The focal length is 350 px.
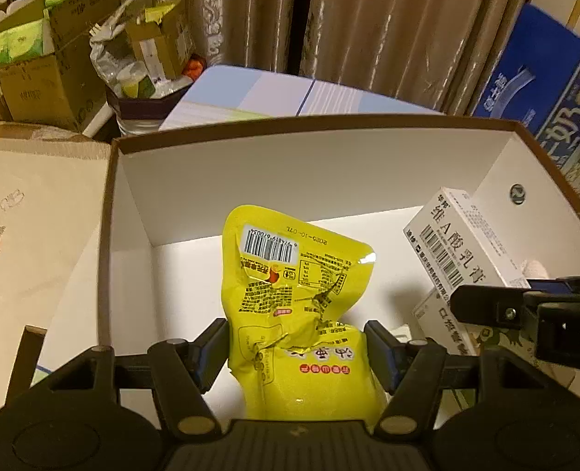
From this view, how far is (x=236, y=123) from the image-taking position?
0.210 metres

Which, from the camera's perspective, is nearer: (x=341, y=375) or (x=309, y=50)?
(x=341, y=375)

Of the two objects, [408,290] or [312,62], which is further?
[312,62]

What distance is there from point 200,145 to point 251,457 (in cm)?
19.3

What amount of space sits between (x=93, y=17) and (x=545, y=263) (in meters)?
1.155

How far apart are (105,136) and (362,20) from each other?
3.325 ft

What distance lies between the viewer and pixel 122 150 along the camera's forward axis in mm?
195

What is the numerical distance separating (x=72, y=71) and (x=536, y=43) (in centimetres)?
100.8

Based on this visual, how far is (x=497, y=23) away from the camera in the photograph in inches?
35.48

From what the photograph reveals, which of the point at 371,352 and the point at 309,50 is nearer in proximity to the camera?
the point at 371,352

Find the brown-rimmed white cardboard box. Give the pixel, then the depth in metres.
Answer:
(306,171), 0.256 metres

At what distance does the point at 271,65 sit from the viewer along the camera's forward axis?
4.351ft

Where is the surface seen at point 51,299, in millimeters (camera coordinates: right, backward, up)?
(-443, -520, -115)

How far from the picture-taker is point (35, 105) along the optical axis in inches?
29.62

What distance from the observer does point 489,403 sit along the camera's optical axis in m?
0.059

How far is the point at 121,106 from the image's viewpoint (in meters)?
0.830

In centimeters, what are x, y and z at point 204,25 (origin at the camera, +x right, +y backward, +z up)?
(-38.5, -130.4, 94.0)

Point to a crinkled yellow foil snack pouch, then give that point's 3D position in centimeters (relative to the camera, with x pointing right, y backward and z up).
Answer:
(300, 300), at (0.4, -15.0, -2.8)

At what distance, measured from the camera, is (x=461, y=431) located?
2.05 inches
